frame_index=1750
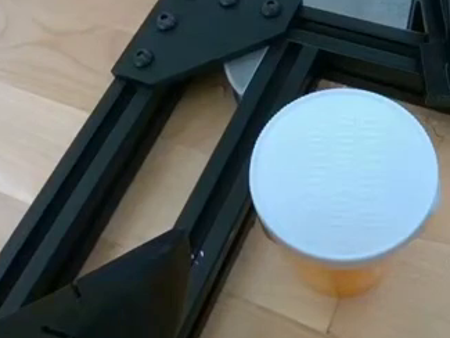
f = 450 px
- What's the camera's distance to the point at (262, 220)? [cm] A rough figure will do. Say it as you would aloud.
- eleven centimetres
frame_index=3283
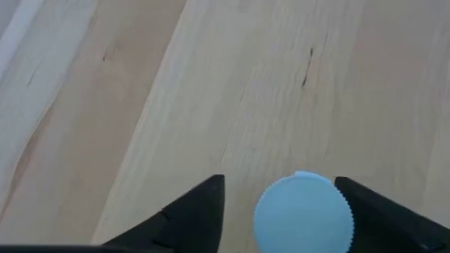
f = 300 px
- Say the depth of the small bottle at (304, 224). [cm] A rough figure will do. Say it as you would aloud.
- eight centimetres
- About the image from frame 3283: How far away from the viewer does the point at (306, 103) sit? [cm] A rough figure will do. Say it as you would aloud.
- fifteen centimetres
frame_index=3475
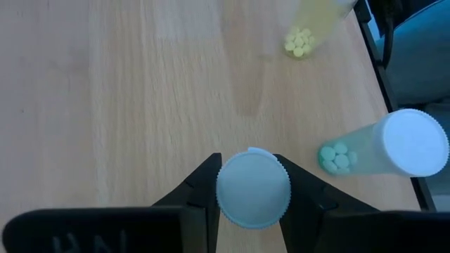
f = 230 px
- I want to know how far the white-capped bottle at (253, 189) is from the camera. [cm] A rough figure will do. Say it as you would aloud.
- eight centimetres
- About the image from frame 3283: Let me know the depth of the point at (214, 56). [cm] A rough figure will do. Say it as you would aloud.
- sixteen centimetres
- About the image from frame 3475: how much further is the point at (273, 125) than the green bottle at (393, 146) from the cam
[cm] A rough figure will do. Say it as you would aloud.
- six centimetres
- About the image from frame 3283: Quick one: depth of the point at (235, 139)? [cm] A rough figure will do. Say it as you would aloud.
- fifteen centimetres
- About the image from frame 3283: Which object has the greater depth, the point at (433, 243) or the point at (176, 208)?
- the point at (176, 208)
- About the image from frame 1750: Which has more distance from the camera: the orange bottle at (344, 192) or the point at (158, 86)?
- the point at (158, 86)
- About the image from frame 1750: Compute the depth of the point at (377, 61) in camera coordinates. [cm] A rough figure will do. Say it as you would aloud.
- seventeen centimetres
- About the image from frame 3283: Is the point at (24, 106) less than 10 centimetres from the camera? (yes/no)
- no
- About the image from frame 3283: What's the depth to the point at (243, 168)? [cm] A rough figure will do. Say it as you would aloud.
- fourteen centimetres
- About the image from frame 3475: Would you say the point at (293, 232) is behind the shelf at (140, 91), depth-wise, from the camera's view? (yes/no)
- no
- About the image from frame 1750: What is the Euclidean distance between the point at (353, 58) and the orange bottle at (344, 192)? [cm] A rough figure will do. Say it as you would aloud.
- nine centimetres
